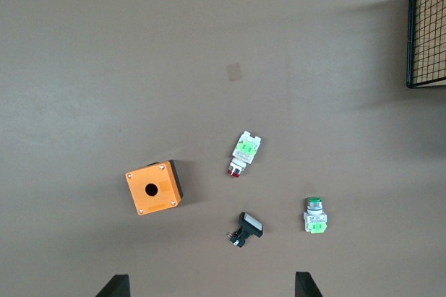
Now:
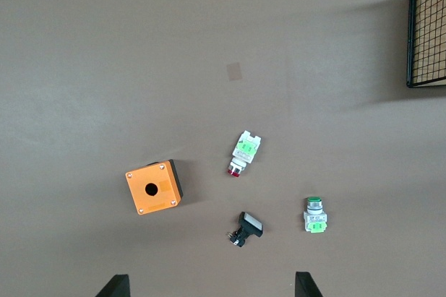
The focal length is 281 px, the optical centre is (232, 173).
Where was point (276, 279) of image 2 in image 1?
[276, 279]
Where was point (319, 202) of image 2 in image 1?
[319, 203]
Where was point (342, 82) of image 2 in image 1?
[343, 82]
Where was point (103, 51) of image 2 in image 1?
[102, 52]
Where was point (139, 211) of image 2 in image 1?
[139, 211]
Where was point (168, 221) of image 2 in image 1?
[168, 221]
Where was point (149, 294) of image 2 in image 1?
[150, 294]
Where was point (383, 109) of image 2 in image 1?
[383, 109]
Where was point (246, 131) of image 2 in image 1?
[246, 132]
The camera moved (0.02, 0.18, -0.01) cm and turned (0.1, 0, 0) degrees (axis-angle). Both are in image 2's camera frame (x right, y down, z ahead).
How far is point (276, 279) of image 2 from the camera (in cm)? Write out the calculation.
In image 1: (276, 279)
Lens distortion: small
With the camera's turn undone = (276, 279) rotated by (-0.1, 0, 0) degrees = (276, 280)
Parallax in y = 280 - 279 = 1 px, too small to triangulate
Estimated depth: about 57.6 cm
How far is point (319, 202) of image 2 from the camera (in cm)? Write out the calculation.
In image 1: (319, 203)
Lens distortion: small
With the camera's turn undone = (319, 203) rotated by (-0.1, 0, 0) degrees = (319, 203)
Parallax in y = 203 - 202 = 1 px, too small to triangulate
Estimated depth: about 52.3 cm
